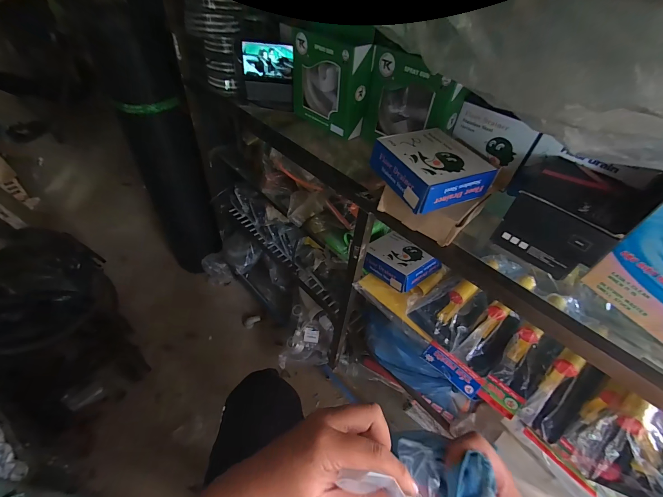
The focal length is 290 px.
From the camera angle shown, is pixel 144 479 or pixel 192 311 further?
pixel 192 311

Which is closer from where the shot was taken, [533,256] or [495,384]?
[533,256]

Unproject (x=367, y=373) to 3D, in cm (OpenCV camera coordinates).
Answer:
(12.2, 42.2, 97.6)

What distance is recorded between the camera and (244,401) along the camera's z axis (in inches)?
25.17

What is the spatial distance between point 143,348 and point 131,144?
788mm

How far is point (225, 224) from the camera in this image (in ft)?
4.17

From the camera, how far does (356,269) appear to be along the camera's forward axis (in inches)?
25.00

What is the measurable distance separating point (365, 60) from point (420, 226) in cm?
35.6

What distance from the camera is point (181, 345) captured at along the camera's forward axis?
123.4 cm

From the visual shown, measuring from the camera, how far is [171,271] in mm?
1362

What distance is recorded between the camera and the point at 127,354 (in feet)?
3.72

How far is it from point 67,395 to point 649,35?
1477 mm

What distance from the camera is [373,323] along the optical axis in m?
0.78

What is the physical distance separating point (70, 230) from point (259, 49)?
50.21 inches

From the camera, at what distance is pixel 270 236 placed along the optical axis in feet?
3.64

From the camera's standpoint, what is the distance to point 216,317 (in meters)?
1.35

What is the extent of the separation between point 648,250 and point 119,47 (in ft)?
4.31

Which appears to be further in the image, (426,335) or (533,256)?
(426,335)

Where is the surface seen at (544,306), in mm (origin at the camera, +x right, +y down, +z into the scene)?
(279, 76, 380)

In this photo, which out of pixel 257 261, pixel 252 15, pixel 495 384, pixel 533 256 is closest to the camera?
pixel 533 256

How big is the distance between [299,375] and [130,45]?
1.27 meters

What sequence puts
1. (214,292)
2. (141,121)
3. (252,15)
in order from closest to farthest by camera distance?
1. (252,15)
2. (141,121)
3. (214,292)

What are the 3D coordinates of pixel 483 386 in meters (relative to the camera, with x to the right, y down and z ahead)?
(0.276, 0.252, 0.531)
